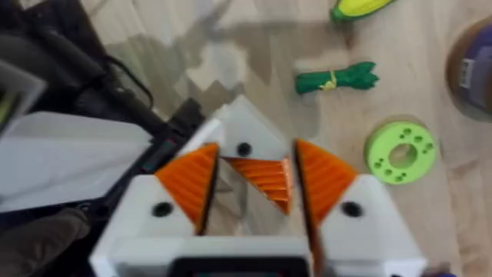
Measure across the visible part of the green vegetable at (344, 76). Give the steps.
Actual span ≈ 9.5 cm
Edges: (295, 80), (376, 74)
Span in pixels = √((376 − 295)² + (80 − 74)²) = 81 px
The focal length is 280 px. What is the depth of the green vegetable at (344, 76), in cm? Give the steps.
Distance from the camera = focal length × actual span ÷ span in pixels = 280 × 9.5 ÷ 81 = 32.8 cm
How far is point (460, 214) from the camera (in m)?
0.423
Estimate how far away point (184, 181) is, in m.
0.149
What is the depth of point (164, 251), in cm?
10.4
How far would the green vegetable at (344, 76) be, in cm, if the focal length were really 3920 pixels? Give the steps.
Distance from the camera = focal length × actual span ÷ span in pixels = 3920 × 9.5 ÷ 81 = 459.8 cm
